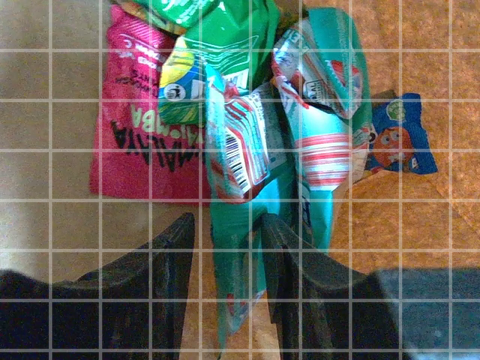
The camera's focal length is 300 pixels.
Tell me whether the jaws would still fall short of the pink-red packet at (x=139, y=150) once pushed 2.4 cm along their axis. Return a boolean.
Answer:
true
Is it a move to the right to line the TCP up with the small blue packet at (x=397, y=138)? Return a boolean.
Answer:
true
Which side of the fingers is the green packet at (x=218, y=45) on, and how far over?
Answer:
The lateral shift required before the jaws line up with the green packet at (x=218, y=45) is 0.4 cm left.
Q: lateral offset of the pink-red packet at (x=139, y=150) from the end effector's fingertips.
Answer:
The left-right offset of the pink-red packet at (x=139, y=150) with respect to the end effector is 4.9 cm left.
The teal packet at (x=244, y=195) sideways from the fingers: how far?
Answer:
Compared with the fingertips, the teal packet at (x=244, y=195) sits off to the side by 0.8 cm right.
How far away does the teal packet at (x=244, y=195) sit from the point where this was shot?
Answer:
From the viewpoint of this photo, the teal packet at (x=244, y=195) is 14.2 cm away.
